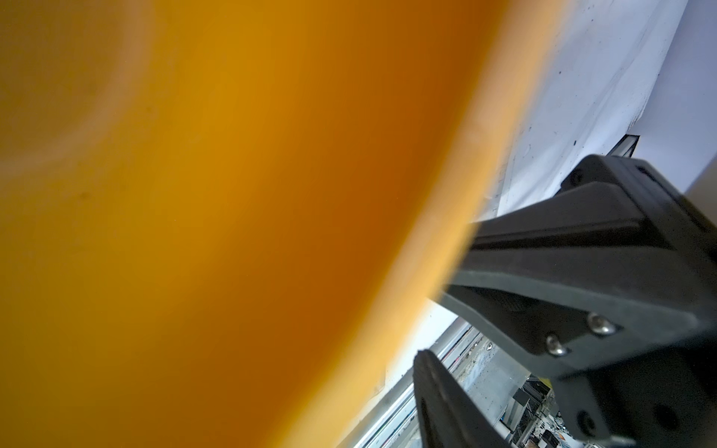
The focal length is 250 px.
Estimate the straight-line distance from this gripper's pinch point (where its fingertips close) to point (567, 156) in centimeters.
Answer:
27.6

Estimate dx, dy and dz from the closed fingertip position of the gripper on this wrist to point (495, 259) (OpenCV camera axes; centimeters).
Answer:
(5.6, -3.6, 0.3)

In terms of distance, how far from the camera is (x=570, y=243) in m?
0.10

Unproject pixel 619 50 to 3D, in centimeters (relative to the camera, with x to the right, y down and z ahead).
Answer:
(24.2, -14.5, 22.7)

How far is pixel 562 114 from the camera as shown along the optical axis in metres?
0.20

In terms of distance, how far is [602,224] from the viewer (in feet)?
0.31

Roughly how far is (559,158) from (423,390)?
24.8cm

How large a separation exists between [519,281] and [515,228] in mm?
22

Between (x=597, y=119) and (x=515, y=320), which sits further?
(x=597, y=119)

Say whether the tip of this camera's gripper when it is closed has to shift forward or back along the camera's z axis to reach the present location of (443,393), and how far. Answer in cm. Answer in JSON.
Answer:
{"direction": "back", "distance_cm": 2.5}

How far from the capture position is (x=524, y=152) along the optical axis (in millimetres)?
179

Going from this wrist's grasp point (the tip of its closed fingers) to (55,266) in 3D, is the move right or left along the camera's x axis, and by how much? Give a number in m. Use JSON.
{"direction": "left", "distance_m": 0.065}

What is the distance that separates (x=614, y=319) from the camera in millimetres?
83

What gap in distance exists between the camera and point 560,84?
0.18 meters

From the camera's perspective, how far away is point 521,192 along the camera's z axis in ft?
0.66

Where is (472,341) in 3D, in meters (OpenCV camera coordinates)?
(0.125, 0.118, 0.262)

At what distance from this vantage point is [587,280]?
82mm

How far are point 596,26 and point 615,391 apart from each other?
0.719ft

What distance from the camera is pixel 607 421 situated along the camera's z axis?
98mm

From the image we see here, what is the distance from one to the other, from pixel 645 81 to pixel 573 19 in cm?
31.0

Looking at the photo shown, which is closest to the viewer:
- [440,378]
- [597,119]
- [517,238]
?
[440,378]

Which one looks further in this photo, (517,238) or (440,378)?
(517,238)

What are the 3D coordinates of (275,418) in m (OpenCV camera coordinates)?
(-0.026, 0.063, 0.086)

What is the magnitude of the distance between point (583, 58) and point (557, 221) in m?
0.17

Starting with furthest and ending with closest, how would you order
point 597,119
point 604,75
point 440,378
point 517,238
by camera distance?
point 597,119, point 604,75, point 517,238, point 440,378

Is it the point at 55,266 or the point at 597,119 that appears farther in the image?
the point at 597,119
